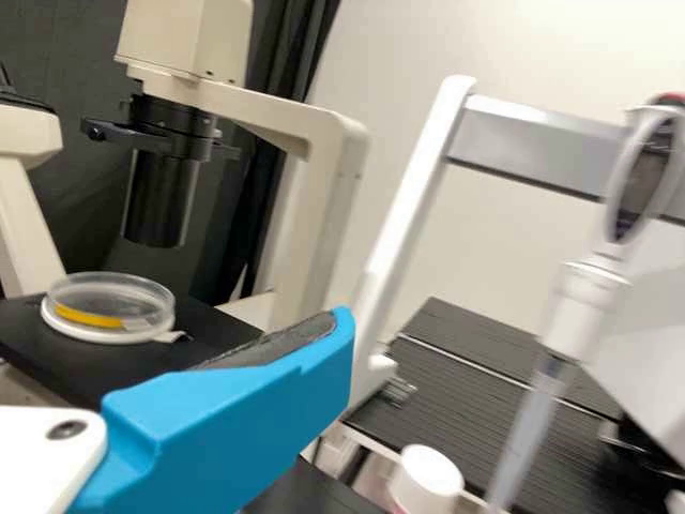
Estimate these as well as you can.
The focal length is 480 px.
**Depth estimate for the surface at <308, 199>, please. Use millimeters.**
315 mm

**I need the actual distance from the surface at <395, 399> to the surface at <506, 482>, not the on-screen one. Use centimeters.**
14.6 cm

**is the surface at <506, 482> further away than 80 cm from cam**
No

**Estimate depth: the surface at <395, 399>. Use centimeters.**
45.8 cm

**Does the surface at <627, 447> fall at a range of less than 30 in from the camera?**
Yes

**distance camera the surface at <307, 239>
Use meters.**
0.318 m

